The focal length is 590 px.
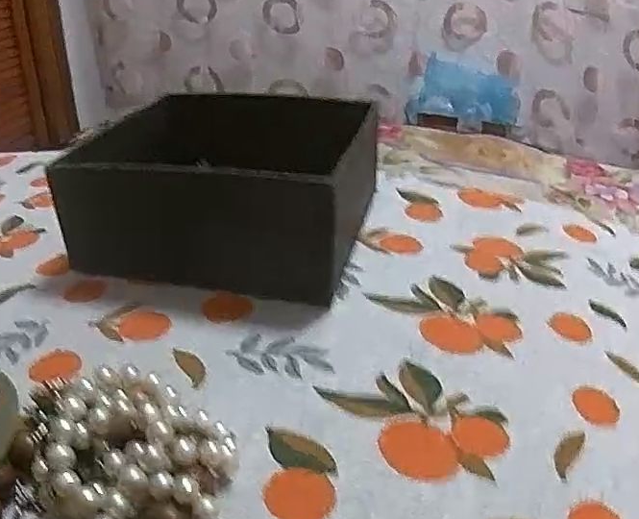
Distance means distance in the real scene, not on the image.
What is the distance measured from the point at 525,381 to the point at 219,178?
0.452 feet

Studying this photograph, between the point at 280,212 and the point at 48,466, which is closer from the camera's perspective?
the point at 48,466

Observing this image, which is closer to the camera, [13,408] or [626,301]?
[13,408]

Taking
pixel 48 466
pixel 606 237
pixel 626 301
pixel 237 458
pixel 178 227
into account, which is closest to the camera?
pixel 48 466

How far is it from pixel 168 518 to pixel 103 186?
5.97 inches

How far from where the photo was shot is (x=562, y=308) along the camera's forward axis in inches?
10.16

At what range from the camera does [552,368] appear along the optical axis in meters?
0.221

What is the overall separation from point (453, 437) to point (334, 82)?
2079mm

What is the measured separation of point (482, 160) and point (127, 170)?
47.42 inches

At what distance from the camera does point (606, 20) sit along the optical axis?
1778 mm

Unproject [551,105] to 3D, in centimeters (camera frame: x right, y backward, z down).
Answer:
(83.5, -196.7, -58.6)

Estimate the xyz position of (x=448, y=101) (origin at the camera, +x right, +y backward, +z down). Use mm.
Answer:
(460, -1996, -564)

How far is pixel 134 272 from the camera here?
0.261 metres

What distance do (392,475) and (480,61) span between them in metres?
2.072

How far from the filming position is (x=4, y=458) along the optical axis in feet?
0.497

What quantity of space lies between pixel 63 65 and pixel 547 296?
7.554 feet

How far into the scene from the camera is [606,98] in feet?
6.170

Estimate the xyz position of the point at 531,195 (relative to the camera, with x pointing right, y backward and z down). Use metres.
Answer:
(0.453, -1.209, -0.155)

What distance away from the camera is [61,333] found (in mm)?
227

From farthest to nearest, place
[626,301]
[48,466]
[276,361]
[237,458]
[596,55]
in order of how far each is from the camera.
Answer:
[596,55] → [626,301] → [276,361] → [237,458] → [48,466]

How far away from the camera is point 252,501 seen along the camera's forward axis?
0.158 m

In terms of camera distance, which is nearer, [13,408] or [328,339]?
[13,408]

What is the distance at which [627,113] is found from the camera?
6.139 ft
